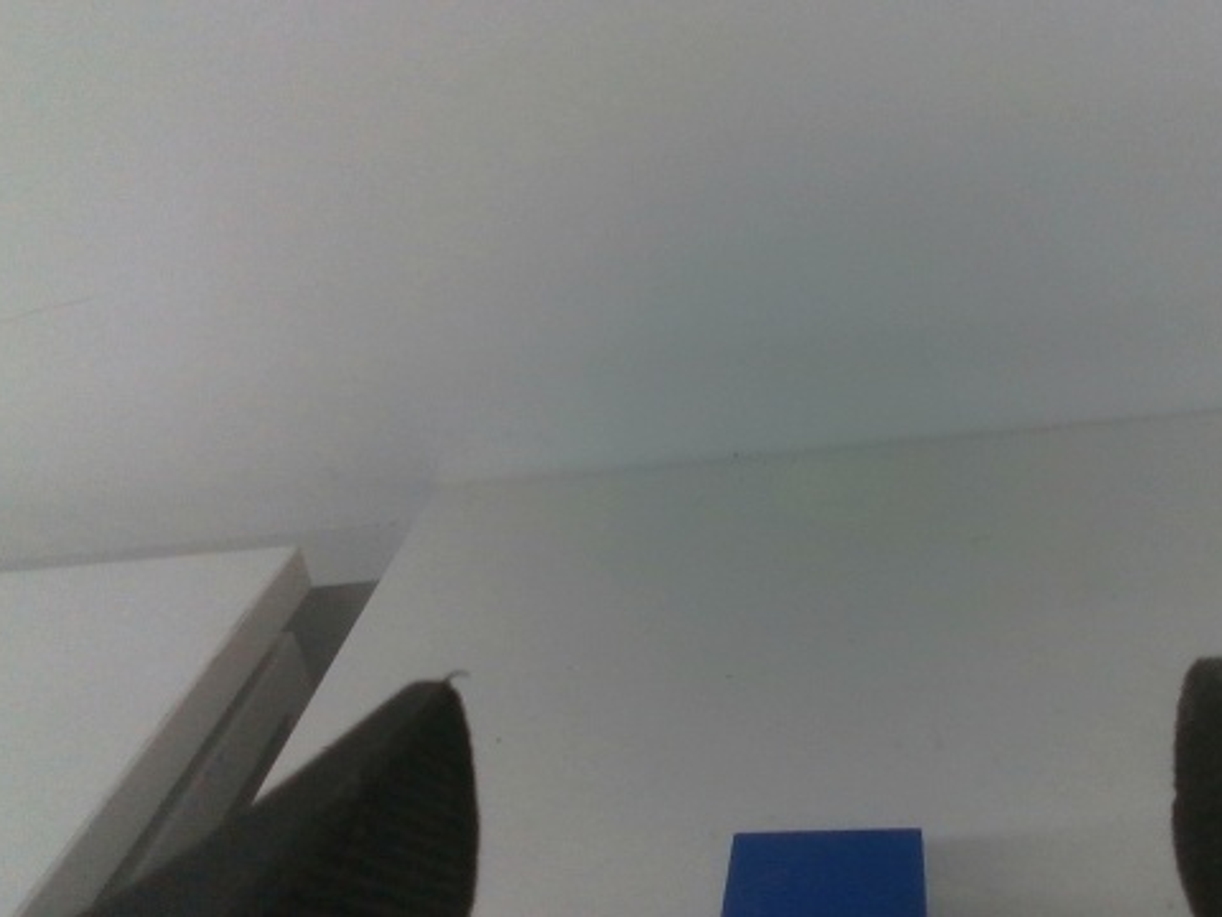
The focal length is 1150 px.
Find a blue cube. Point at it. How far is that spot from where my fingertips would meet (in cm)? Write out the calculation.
Where the fingertips would meet: pixel (824, 759), depth ≈ 11.9 cm
Blue cube: pixel (805, 874), depth ≈ 29.2 cm
Forward = object depth - fingertip depth = 29.2 - 11.9 = 17.3 cm
Right of the fingertips ≈ 0.1 cm
Down from the fingertips ≈ 7.4 cm
Distance = √(forward² + right² + down²) = √(17.3² + 0.1² + 7.4²) = 18.8 cm
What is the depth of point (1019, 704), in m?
0.43
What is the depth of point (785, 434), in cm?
64.2
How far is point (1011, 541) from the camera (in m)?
0.54
